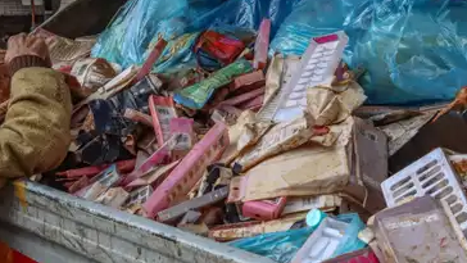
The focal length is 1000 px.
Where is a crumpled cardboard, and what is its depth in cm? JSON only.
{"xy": [322, 168], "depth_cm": 175.3}
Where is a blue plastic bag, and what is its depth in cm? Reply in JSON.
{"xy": [421, 37], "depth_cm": 221.9}
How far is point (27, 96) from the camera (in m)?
1.928
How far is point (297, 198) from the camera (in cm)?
175.8
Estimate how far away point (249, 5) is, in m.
2.738
